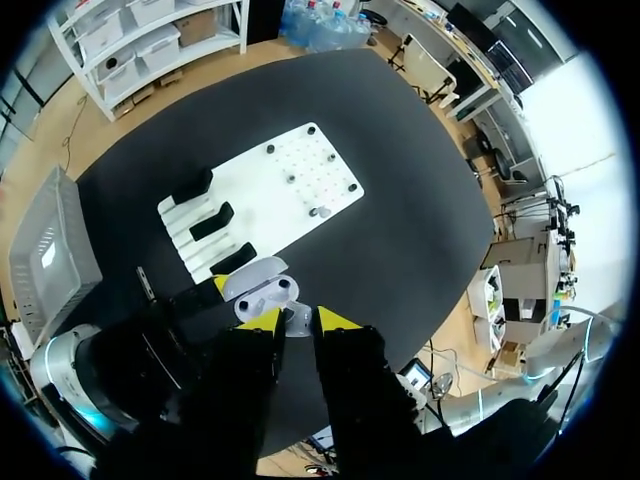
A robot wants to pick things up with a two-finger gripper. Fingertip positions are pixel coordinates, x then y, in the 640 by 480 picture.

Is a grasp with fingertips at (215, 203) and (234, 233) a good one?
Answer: Yes

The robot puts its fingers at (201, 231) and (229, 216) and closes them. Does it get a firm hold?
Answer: No

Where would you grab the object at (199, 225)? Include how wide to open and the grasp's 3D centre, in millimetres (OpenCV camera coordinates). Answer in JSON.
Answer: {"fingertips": [[206, 212], [221, 237]], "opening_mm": 42, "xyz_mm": [-127, -12, 269]}

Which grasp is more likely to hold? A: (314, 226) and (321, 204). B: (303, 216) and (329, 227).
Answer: A

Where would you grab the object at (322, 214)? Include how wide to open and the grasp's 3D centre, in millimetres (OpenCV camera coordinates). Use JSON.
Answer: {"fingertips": [[314, 226], [320, 204]], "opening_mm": 35, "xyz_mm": [15, -26, 308]}

